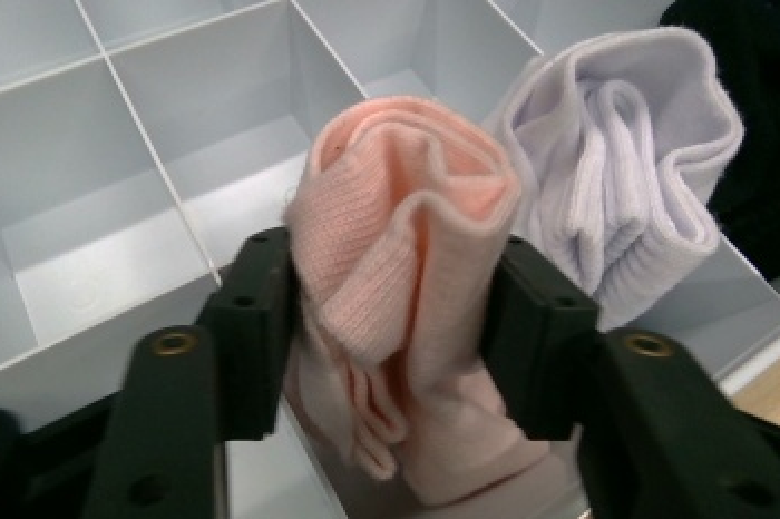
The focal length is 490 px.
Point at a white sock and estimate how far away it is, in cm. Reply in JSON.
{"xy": [625, 143], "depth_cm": 11.3}
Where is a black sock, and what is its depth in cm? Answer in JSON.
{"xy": [758, 132], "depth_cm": 12.1}
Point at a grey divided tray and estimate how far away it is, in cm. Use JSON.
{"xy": [12, 168], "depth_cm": 15.7}
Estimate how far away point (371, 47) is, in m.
0.196
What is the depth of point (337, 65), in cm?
14.7
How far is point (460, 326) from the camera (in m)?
0.088
